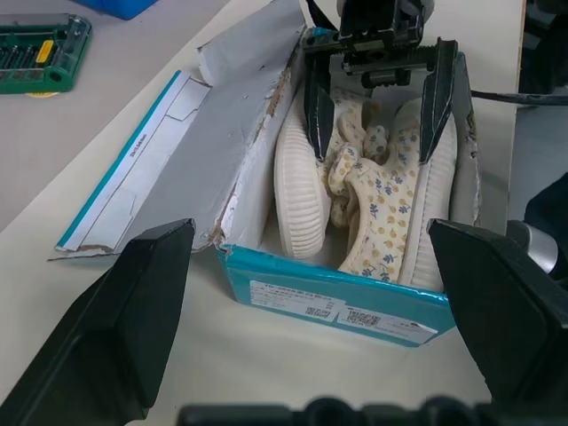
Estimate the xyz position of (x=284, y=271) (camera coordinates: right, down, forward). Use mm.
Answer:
(1, 27, 172)

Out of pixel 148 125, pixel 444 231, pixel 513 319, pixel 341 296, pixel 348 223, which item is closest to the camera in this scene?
pixel 513 319

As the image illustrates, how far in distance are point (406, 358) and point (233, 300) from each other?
0.395 ft

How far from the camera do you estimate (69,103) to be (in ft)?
1.103

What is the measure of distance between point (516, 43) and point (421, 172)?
0.344 m

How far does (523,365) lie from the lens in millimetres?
64

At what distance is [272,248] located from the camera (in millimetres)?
258

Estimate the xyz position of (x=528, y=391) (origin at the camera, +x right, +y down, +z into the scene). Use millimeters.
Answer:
(46, 33, 64)

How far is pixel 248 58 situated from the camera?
321 mm

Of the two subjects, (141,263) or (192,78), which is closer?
(141,263)

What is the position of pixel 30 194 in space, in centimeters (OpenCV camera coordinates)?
(-19.9, -1.6, 27.7)

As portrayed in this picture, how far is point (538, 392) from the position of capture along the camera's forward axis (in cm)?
6.3

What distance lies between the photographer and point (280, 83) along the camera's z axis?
24.0cm

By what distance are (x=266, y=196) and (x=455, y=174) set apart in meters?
0.126

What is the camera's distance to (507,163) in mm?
322

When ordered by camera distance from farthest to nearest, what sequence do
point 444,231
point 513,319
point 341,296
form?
point 341,296 → point 444,231 → point 513,319

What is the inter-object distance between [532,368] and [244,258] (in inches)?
5.05

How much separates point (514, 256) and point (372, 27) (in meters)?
0.179

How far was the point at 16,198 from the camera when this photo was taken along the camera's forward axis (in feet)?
0.898

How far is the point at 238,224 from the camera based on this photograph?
0.194 m

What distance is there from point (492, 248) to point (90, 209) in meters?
0.274

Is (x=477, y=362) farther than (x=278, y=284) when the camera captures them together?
No
